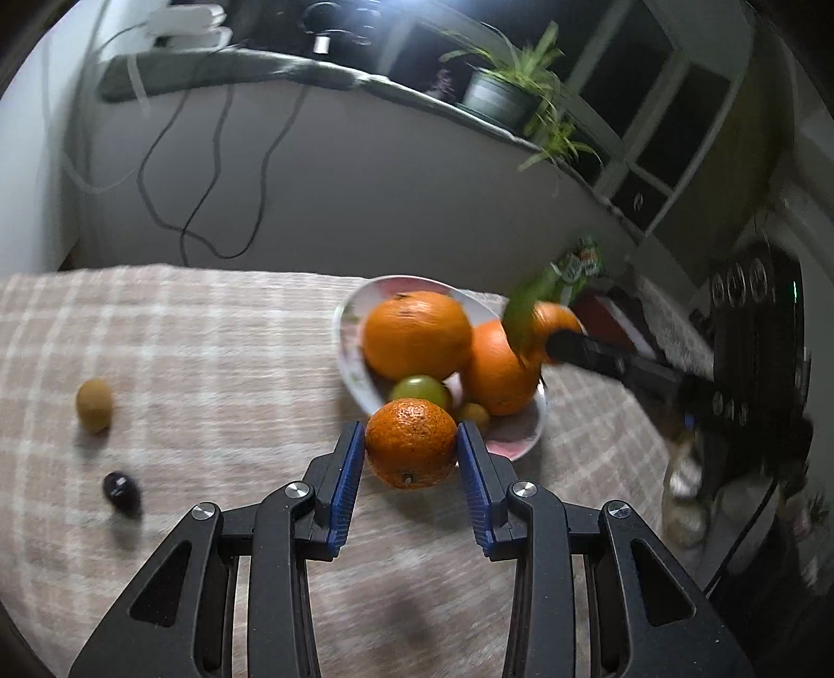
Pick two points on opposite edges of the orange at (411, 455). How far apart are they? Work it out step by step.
Physical size: about 3.5 cm
Edges: (411, 398), (411, 488)
Size in the image = 488 - 398 = 90 px
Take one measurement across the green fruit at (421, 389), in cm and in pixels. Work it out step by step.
Physical size: about 3.3 cm
Edges: (395, 386), (450, 394)
Size in the image = sqrt((450 - 395)^2 + (394 - 386)^2) = 56 px
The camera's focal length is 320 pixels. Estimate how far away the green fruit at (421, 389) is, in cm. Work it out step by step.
Depth = focal length * physical size / size in the image = 320 * 3.3 / 56 = 18.9 cm
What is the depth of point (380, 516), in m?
0.167
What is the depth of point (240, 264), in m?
0.524
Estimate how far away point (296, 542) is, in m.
0.064
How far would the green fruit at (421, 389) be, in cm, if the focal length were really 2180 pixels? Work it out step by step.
Depth = focal length * physical size / size in the image = 2180 * 3.3 / 56 = 128.5 cm
